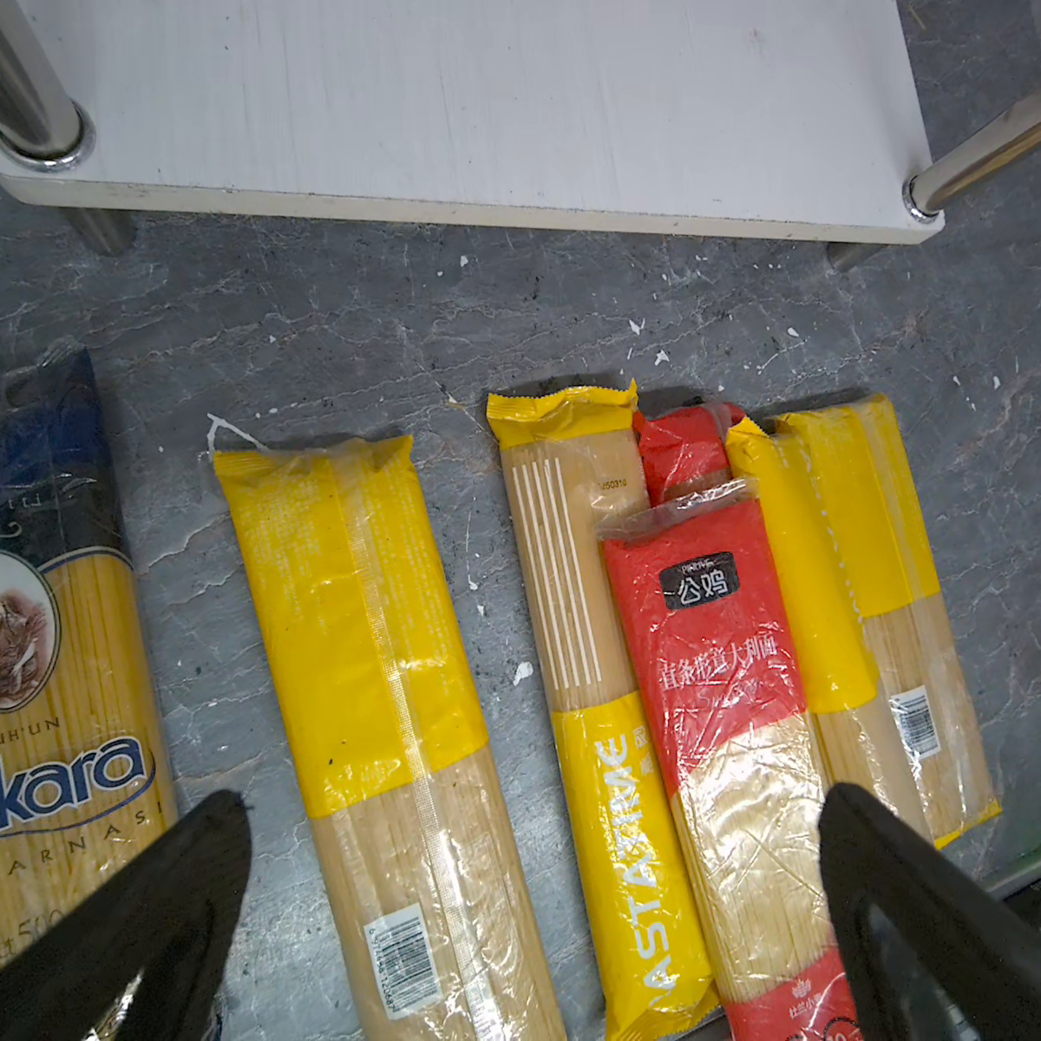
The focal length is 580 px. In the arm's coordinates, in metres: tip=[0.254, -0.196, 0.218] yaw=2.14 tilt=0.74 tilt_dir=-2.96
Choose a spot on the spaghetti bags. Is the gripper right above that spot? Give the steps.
Spaghetti bags: pixel (363, 631)
Spot straight below the gripper: (402, 702)
Gap right in the image ≈ -0.018 m
Gap up in the image ≈ 0.029 m
Image right, in the arm's axes = (cos(yaw), sin(yaw)) = (cos(2.14), sin(2.14)) = (-0.539, 0.842)
Image up, in the arm's axes = (-sin(yaw), cos(yaw)) = (-0.842, -0.539)
Move = gap right × image right + gap up × image up = -0.018 × (-0.539, 0.842) + 0.029 × (-0.842, -0.539) = (-0.015, -0.031) m
Goal = tip + move = (0.254, -0.196) + (-0.015, -0.031) = (0.239, -0.227) m
Length of the move = √((-0.015)² + (-0.031)²) = 0.034 m
Lined up (within 0.02 m)? 0.034 ≥ 0.02, so no
